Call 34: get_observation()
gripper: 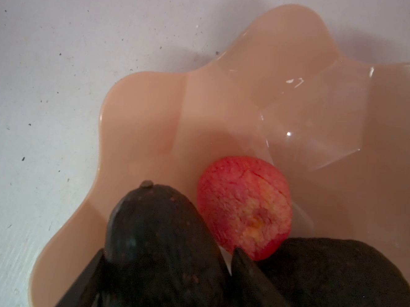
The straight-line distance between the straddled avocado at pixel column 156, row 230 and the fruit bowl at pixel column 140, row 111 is 6.3 centimetres.
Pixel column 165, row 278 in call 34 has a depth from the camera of 7.0 centimetres.
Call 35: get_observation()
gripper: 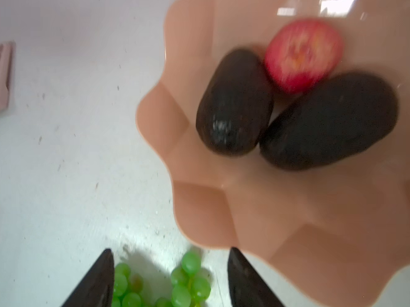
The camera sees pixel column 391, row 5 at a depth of 18.0 centimetres.
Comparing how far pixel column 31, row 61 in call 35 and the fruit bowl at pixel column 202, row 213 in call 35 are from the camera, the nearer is the fruit bowl at pixel column 202, row 213 in call 35.
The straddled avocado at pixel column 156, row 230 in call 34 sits 7.5 centimetres from the camera.
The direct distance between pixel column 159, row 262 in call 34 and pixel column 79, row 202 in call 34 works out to 12.0 centimetres.
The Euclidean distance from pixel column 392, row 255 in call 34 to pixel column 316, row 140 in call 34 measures 8.0 centimetres.
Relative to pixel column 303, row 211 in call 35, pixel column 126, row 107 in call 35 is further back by 6.0 centimetres.
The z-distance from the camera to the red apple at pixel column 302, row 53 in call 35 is 17.0 centimetres.
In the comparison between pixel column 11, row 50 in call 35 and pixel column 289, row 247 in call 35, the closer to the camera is pixel column 289, row 247 in call 35.
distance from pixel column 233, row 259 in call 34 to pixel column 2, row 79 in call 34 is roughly 22.8 centimetres
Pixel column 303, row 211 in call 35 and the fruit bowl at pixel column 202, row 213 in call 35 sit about 8.3 centimetres from each other.
